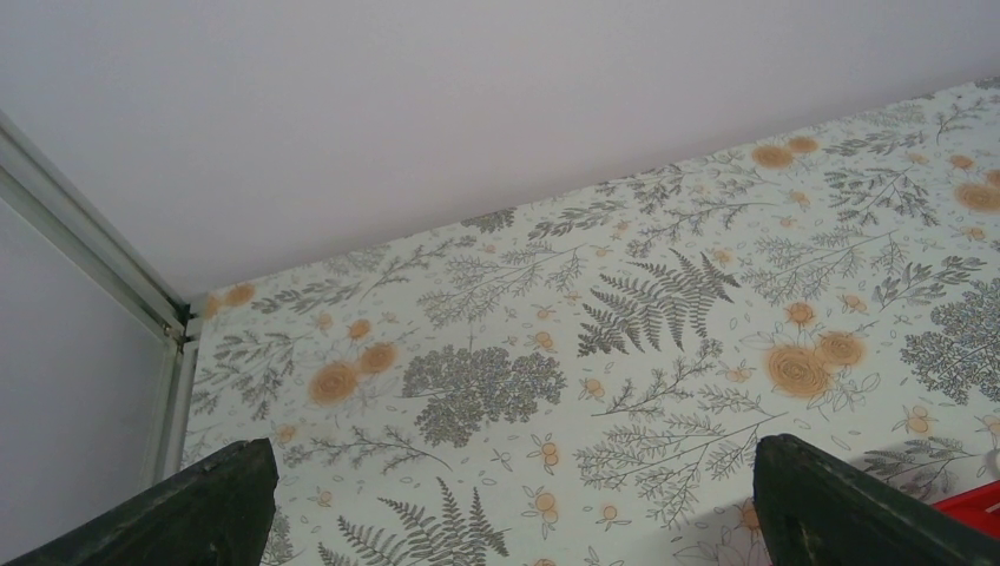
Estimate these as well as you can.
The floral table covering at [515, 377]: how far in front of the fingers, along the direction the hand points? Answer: 26.4 cm.
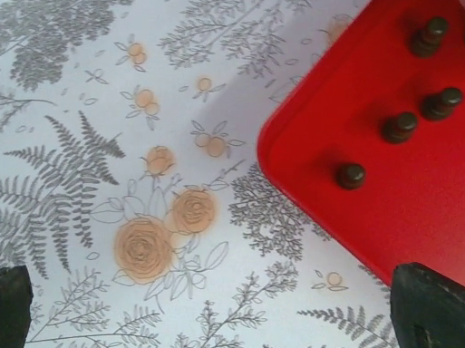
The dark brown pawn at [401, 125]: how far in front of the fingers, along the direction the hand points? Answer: 11.6 cm.
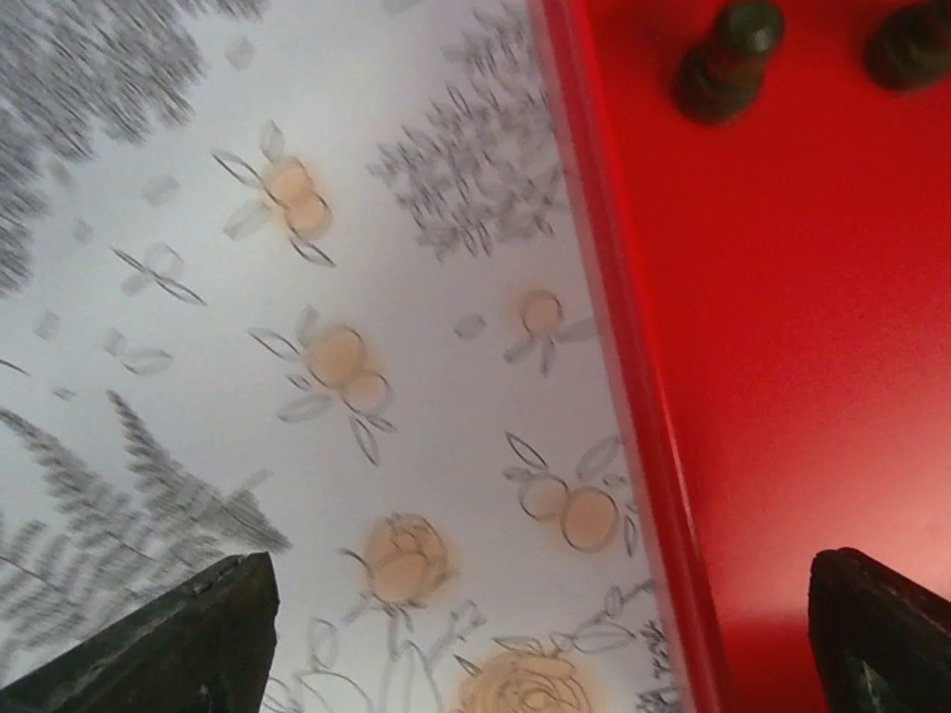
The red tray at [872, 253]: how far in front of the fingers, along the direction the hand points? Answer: 5.0 cm.
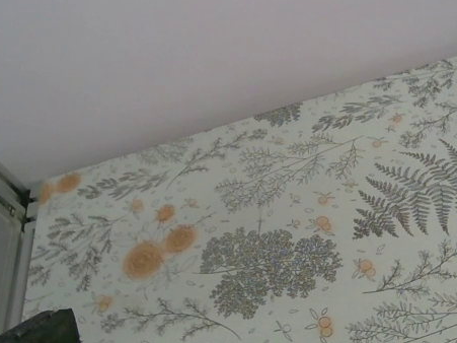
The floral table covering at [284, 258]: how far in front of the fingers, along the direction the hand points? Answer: 25.8 cm.
